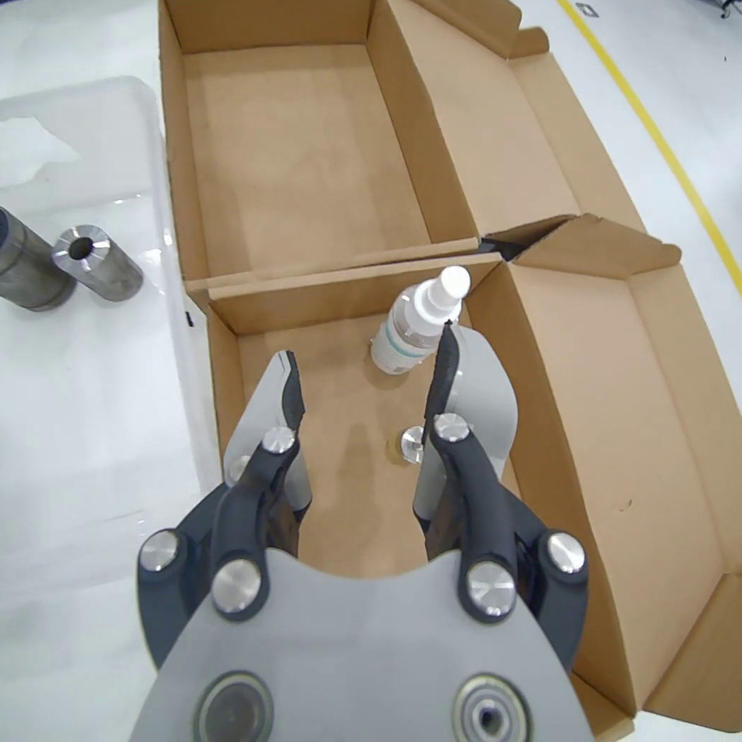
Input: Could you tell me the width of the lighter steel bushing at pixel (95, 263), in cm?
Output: 3.7 centimeters
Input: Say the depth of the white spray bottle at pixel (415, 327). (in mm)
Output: 191 millimeters
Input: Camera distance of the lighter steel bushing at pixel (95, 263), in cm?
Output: 22.7 centimeters
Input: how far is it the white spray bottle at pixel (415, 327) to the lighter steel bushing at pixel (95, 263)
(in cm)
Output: 22.4 centimeters
